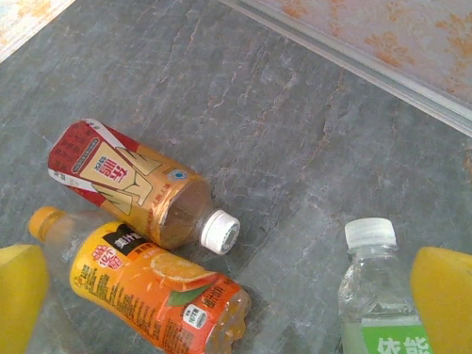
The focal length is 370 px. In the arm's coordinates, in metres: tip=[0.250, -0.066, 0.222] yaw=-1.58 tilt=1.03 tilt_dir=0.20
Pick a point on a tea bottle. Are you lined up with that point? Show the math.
Tea bottle: at (130, 189)
Going straight down, the gripper lands at: (323, 315)
Gap right in the picture ≈ -0.130 m
Gap up in the picture ≈ 0.087 m
Picture right, in the arm's axes = (cos(yaw), sin(yaw)) = (cos(-1.58), sin(-1.58)) = (-0.009, -1.000)
Picture up, in the arm's axes = (-sin(yaw), cos(yaw)) = (1.000, -0.009)
Move = gap right × picture right + gap up × picture up = -0.130 × (-0.009, -1.000) + 0.087 × (1.000, -0.009) = (0.088, 0.129) m
New position = tip + move = (0.250, -0.066) + (0.088, 0.129) = (0.338, 0.063) m
Length of the move = √(0.088² + 0.129²) = 0.156 m
Lined up (within 0.02 m)? 0.156 ≥ 0.02, so no
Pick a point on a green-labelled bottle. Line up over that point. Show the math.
Green-labelled bottle: at (375, 288)
Going straight down, the gripper lands at: (323, 315)
Gap right in the picture ≈ 0.038 m
Gap up in the picture ≈ 0.011 m
Picture right, in the arm's axes = (cos(yaw), sin(yaw)) = (cos(-1.58), sin(-1.58)) = (-0.009, -1.000)
Picture up, in the arm's axes = (-sin(yaw), cos(yaw)) = (1.000, -0.009)
Move = gap right × picture right + gap up × picture up = 0.038 × (-0.009, -1.000) + 0.011 × (1.000, -0.009) = (0.011, -0.038) m
New position = tip + move = (0.250, -0.066) + (0.011, -0.038) = (0.261, -0.104) m
Length of the move = √(0.011² + (-0.038)²) = 0.040 m
Already lined up (within 0.02 m)? 0.040 ≥ 0.02, so no
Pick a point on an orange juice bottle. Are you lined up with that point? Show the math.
Orange juice bottle: at (149, 283)
Going straight down, the gripper lands at: (323, 315)
Gap right in the picture ≈ -0.107 m
Gap up in the picture ≈ 0.018 m
Picture right, in the arm's axes = (cos(yaw), sin(yaw)) = (cos(-1.58), sin(-1.58)) = (-0.009, -1.000)
Picture up, in the arm's axes = (-sin(yaw), cos(yaw)) = (1.000, -0.009)
Move = gap right × picture right + gap up × picture up = -0.107 × (-0.009, -1.000) + 0.018 × (1.000, -0.009) = (0.019, 0.107) m
New position = tip + move = (0.250, -0.066) + (0.019, 0.107) = (0.269, 0.041) m
Length of the move = √(0.019² + 0.107²) = 0.109 m
Lined up (within 0.02 m)? 0.109 ≥ 0.02, so no
